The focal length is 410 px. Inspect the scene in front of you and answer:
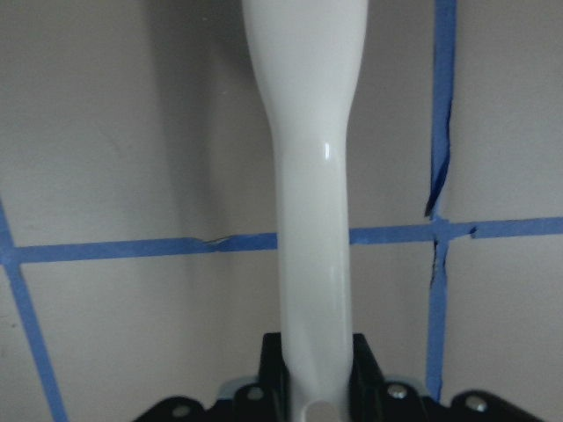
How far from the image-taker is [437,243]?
223 millimetres

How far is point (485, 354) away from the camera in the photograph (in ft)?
0.809

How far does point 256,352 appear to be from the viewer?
247mm

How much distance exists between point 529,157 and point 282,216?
0.151 meters

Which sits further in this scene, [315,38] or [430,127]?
[430,127]

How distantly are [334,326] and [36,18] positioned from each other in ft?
0.625

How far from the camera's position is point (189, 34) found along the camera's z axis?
0.622 ft

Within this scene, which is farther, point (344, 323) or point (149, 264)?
point (149, 264)

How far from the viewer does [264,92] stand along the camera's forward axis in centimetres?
12.9

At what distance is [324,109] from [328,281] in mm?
53

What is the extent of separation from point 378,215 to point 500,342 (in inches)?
4.44

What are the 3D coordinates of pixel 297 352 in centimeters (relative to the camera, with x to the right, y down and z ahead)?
(0.5, 4.4, 12.8)

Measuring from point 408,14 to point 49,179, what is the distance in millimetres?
195

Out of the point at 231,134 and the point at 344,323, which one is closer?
the point at 344,323

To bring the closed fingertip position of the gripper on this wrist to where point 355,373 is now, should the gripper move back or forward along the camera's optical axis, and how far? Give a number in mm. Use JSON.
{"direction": "back", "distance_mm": 26}

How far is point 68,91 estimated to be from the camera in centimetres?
19.8

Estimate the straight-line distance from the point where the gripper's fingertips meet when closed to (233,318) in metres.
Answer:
0.089

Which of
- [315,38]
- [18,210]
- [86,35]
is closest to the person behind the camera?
[315,38]

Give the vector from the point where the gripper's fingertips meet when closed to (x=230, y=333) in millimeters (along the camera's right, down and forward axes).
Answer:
(-43, 14, 82)

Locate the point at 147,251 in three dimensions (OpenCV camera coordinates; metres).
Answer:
(-0.075, 0.021, 0.226)

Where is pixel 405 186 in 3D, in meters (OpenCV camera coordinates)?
(0.064, -0.013, 0.212)

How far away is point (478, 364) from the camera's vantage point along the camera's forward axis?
9.79 inches

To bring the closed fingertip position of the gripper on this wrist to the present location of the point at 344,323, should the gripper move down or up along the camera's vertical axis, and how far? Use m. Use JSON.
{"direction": "up", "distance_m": 0.023}

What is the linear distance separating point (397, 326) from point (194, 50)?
186 mm

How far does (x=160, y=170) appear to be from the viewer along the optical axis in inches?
8.29

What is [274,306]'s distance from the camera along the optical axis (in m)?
0.236

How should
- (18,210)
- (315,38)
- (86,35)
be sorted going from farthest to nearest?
(18,210) → (86,35) → (315,38)
